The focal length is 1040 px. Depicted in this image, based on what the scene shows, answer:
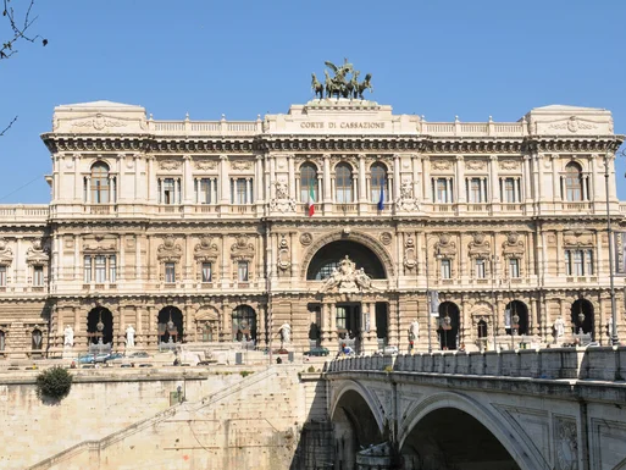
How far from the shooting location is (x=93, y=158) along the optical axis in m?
79.8

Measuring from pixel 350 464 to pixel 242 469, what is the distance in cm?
719

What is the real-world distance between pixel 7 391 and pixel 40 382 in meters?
2.04

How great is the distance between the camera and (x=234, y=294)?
79775 millimetres

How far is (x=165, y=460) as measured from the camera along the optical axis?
2343 inches

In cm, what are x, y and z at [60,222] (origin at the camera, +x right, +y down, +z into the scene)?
(-1917, -92, 7844)

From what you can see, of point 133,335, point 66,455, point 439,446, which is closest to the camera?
point 439,446

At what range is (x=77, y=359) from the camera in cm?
7408

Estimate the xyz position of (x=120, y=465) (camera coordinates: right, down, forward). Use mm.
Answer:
(-10863, 12995, 58243)

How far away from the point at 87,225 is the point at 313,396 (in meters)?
25.2

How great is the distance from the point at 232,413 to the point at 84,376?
32.8 feet

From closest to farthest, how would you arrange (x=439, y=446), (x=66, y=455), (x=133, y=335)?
(x=439, y=446) < (x=66, y=455) < (x=133, y=335)

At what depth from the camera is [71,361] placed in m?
69.8

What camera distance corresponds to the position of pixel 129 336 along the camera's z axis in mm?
75540

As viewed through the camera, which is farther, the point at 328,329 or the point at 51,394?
the point at 328,329

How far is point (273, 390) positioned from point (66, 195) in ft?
85.0

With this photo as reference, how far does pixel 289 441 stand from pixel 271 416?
185 centimetres

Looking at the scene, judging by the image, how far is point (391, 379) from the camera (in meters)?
40.6

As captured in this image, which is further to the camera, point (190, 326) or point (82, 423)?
point (190, 326)

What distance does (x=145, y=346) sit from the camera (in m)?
77.9

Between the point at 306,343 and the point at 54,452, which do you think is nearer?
the point at 54,452

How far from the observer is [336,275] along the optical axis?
79.0 meters

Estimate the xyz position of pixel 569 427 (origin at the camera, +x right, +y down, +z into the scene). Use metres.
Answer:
(5.64, 4.25, 22.83)
